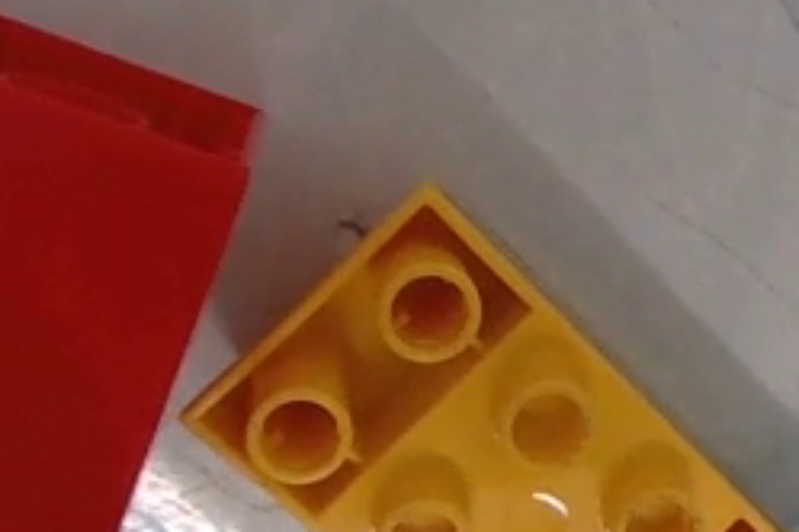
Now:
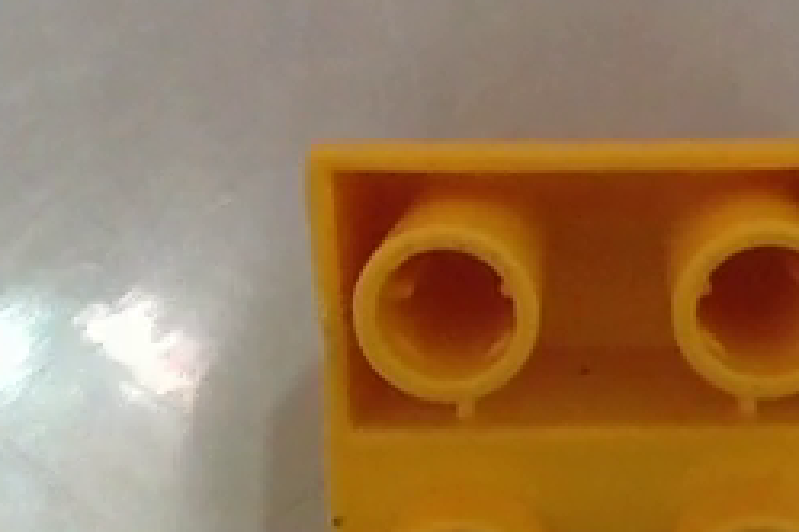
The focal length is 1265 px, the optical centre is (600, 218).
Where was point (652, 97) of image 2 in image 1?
[493, 57]
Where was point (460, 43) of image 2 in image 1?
[368, 24]
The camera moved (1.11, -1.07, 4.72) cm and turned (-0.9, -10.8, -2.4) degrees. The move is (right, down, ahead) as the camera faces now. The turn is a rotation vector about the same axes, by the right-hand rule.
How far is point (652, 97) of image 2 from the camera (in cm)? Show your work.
In image 1: (493, 57)
Lens distortion: small
With the camera's turn undone = (493, 57) rotated by (0.9, 10.8, 2.4) degrees = (739, 37)
Shift in x = 739 - 652 = 87 px
Pixels from centre = 739 - 600 = 139 px
Depth = (focal length · move right - pixels from centre · move ahead) / shift = (1265 · 1.11 - 139 · 4.72) / 87 = (1404.15 - 656.08) / 87 = 748.07 / 87 = 8.6 cm
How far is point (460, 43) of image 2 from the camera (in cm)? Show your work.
In image 1: (368, 24)
Lens distortion: small
With the camera's turn undone = (368, 24) rotated by (0.9, 10.8, 2.4) degrees = (617, 2)
Shift in x = 617 - 460 = 157 px
Pixels from centre = 617 - 600 = 17 px
Depth = (focal length · move right - pixels from centre · move ahead) / shift = (1265 · 1.11 - 17 · 4.72) / 157 = (1404.15 - 80.24) / 157 = 1323.91 / 157 = 8.4 cm
